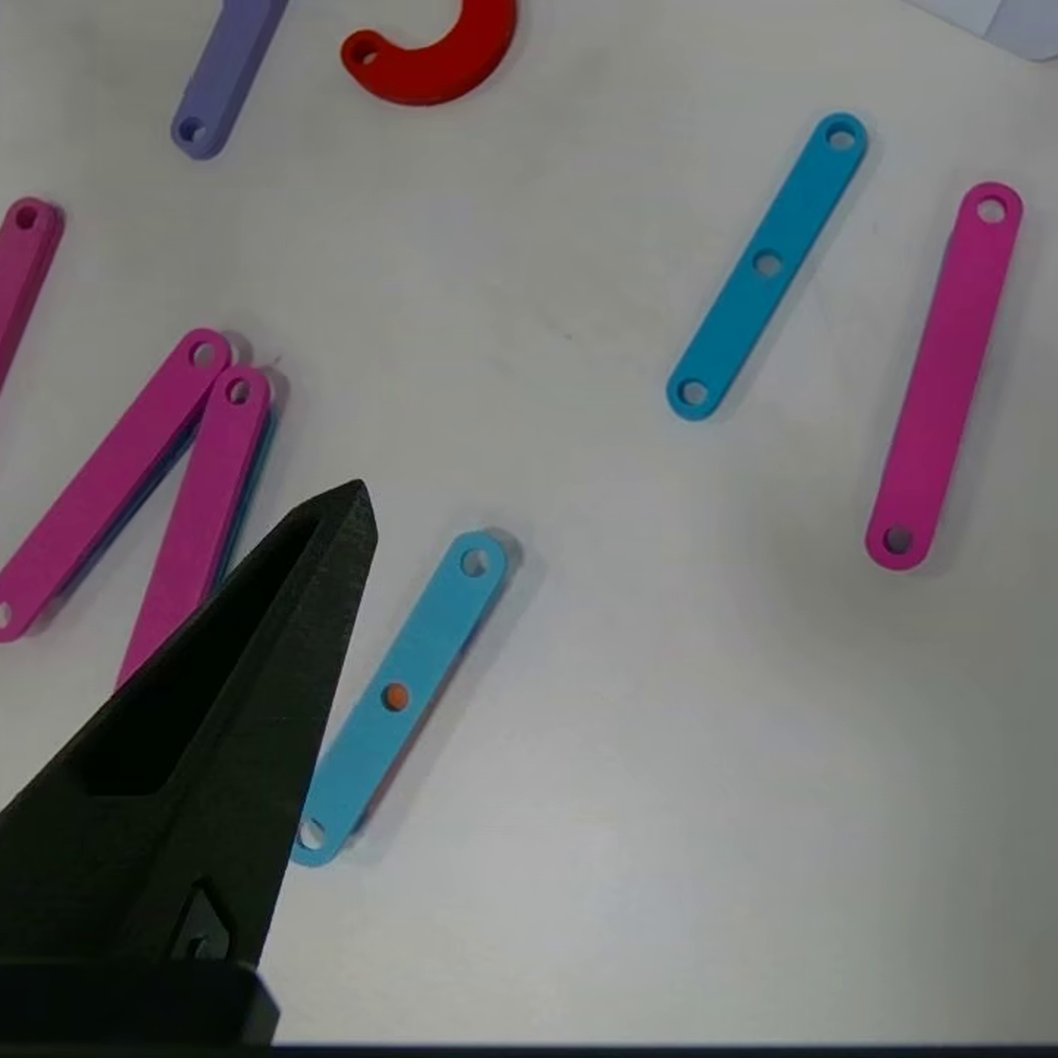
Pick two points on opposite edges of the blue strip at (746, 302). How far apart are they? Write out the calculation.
Real span ≈ 12.1 cm
Edges: (680, 416), (855, 117)
Apparent span = √((855 - 680)² + (416 - 117)²) = 346 px
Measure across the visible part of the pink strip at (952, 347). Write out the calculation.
Real span ≈ 13.3 cm
Edges: (891, 569), (998, 184)
Apparent span = √((998 - 891)² + (569 - 184)²) = 400 px
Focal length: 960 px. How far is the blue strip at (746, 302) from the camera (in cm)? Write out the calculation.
Distance from the camera = focal length · real span / apparent span = 960 · 12.1 / 346 = 33.6 cm
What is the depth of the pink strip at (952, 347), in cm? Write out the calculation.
Distance from the camera = focal length · real span / apparent span = 960 · 13.3 / 400 = 31.9 cm
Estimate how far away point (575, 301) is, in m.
0.33
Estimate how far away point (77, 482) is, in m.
0.33
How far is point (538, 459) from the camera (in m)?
0.33
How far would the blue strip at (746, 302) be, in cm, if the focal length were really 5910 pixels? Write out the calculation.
Distance from the camera = focal length · real span / apparent span = 5910 · 12.1 / 346 = 206.7 cm
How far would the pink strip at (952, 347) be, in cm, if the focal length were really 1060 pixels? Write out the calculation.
Distance from the camera = focal length · real span / apparent span = 1060 · 13.3 / 400 = 35.2 cm
